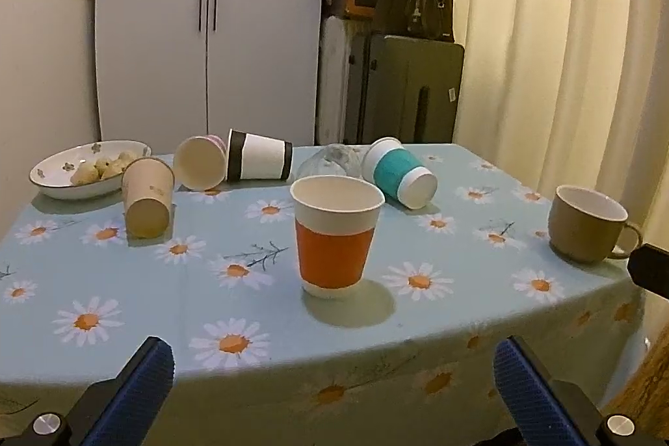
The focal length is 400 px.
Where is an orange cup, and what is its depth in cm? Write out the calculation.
Position in the image: (339, 250)
Endpoints: (334, 175), (349, 293)
Size in pixels = sqrt((349 - 334)^2 + (293 - 175)^2) = 119 px
Real size: about 10.2 cm
Depth = focal length * real size / size in pixels = 400 * 10.2 / 119 = 34.3 cm
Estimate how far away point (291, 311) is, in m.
0.327
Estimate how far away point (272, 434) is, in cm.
30.4
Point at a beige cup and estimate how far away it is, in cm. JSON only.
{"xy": [585, 224], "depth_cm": 38.9}
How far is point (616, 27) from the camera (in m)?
0.766
